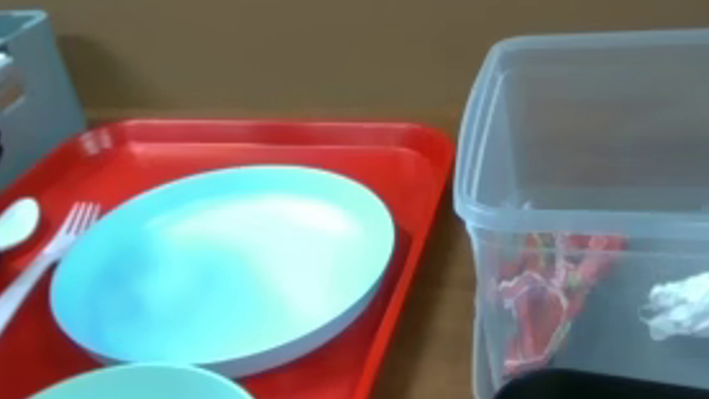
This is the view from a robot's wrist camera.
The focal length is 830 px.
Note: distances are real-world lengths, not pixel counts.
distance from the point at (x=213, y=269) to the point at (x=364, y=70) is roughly 23 centimeters
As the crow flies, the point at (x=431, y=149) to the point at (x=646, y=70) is 16 centimeters.
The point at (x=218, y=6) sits 63 centimeters from the camera.
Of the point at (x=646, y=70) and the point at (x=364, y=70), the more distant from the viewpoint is the point at (x=364, y=70).
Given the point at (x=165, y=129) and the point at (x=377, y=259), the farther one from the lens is the point at (x=165, y=129).
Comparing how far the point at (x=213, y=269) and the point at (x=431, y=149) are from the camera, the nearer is the point at (x=213, y=269).
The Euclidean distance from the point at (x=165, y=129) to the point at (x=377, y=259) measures 26 centimeters.
